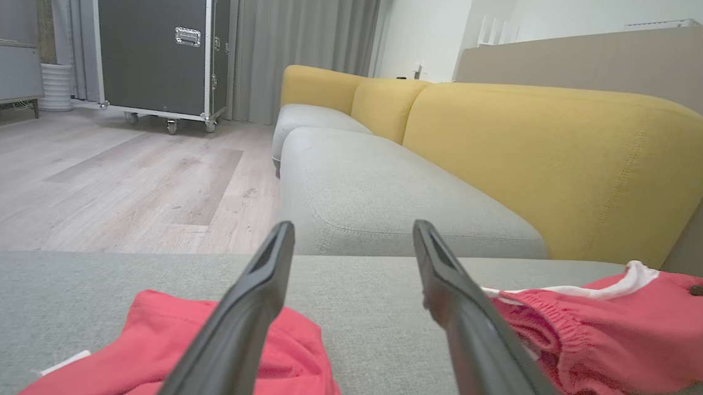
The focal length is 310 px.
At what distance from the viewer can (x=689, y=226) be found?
2.251 ft

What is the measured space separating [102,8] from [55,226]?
1687mm

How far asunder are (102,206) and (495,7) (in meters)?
2.090

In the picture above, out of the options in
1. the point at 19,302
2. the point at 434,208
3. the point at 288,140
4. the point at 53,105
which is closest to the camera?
the point at 19,302

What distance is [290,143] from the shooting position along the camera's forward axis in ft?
4.060

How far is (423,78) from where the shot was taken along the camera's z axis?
2.109 m

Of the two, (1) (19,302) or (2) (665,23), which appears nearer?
(1) (19,302)

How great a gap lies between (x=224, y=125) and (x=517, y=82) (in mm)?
2438

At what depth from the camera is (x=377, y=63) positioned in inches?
122.58

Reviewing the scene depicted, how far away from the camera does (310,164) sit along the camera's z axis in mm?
849

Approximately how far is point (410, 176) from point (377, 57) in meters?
2.700

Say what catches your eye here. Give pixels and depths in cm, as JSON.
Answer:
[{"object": "wooden floor", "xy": [109, 181], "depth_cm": 129.9}, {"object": "black wheeled case", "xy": [159, 41], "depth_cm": 198.4}, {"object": "yellow backrest", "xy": [563, 149], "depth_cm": 72.1}]

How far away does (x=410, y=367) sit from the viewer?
21.9 cm

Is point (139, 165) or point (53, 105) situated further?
point (53, 105)

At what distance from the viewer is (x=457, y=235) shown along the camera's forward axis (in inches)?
23.60

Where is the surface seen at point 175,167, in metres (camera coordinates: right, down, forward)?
(-0.923, -0.156, 1.588)

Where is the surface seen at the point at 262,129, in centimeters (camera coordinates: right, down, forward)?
(-84.4, -64.6, 292.6)

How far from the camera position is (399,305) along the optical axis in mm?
290
